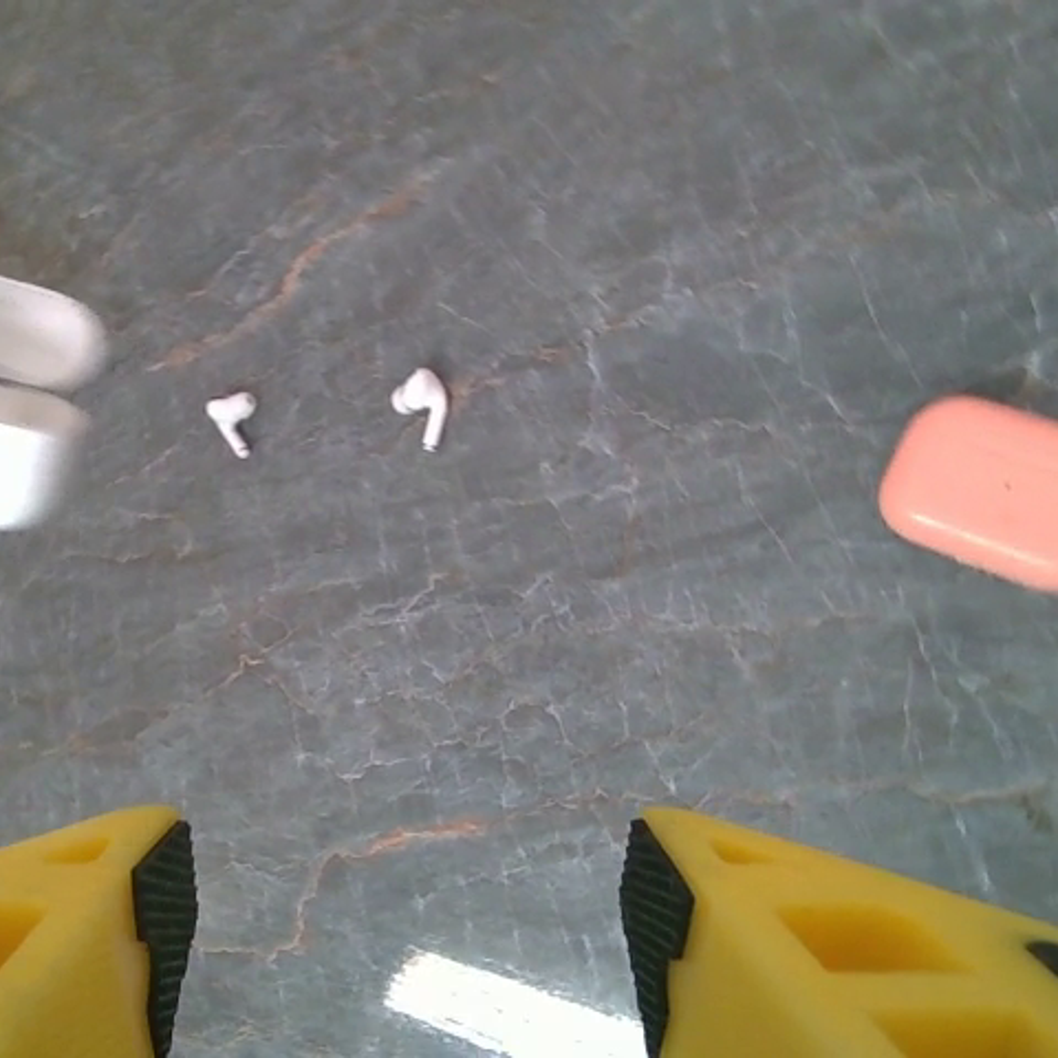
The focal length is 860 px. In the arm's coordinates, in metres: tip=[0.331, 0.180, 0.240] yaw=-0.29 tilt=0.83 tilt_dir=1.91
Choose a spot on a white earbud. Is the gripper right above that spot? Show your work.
White earbud: at (419, 395)
Spot straight below the gripper: (778, 740)
Error right in the image ~ -0.123 m
Error up in the image ~ 0.133 m
Image right, in the arm's axes = (cos(yaw), sin(yaw)) = (cos(-0.29), sin(-0.29)) = (0.958, -0.286)
Image up, in the arm's axes = (-sin(yaw), cos(yaw)) = (0.286, 0.958)
Move = error right * image right + error up * image up = -0.123 * (0.958, -0.286) + 0.133 * (0.286, 0.958) = (-0.080, 0.163) m
Target = tip + move = (0.331, 0.180) + (-0.080, 0.163) = (0.251, 0.343) m
Distance to move = sqrt((-0.080)**2 + 0.163**2) = 0.182 m
Lined up (within 0.02 m)? 0.182 >= 0.02, so no
